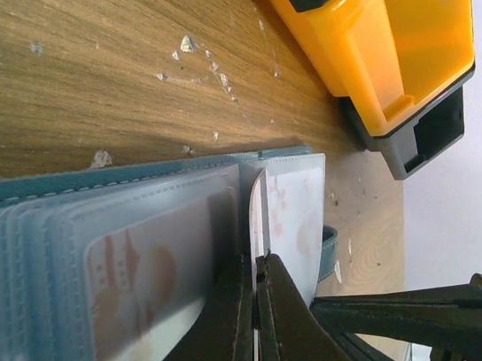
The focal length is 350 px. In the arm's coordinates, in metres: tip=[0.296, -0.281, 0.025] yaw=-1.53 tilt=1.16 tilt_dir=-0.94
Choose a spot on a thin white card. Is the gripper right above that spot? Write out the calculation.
Thin white card: at (255, 211)
Where the gripper would land: (204, 271)
Gap right in the picture ~ 0.010 m
Gap up in the picture ~ 0.017 m
Picture right, in the arm's axes = (cos(yaw), sin(yaw)) = (cos(-1.53), sin(-1.53)) = (0.041, -0.999)
Picture up, in the arm's axes = (-sin(yaw), cos(yaw)) = (0.999, 0.041)
Move = gap right * picture right + gap up * picture up = 0.010 * (0.041, -0.999) + 0.017 * (0.999, 0.041) = (0.017, -0.009) m
Goal = tip + move = (0.296, -0.281) + (0.017, -0.009) = (0.313, -0.290) m
Distance to move = sqrt(0.017**2 + (-0.009)**2) = 0.019 m
Lined up (within 0.02 m)? 0.019 < 0.02, so yes
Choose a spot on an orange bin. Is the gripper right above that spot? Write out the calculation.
Orange bin: at (388, 34)
Where the gripper would land: (204, 271)
Gap right in the picture ~ 0.059 m
Gap up in the picture ~ 0.085 m
Picture right, in the arm's axes = (cos(yaw), sin(yaw)) = (cos(-1.53), sin(-1.53)) = (0.041, -0.999)
Picture up, in the arm's axes = (-sin(yaw), cos(yaw)) = (0.999, 0.041)
Move = gap right * picture right + gap up * picture up = 0.059 * (0.041, -0.999) + 0.085 * (0.999, 0.041) = (0.087, -0.055) m
Goal = tip + move = (0.296, -0.281) + (0.087, -0.055) = (0.383, -0.336) m
Distance to move = sqrt(0.087**2 + (-0.055)**2) = 0.103 m
Lined up (within 0.02 m)? 0.103 >= 0.02, so no
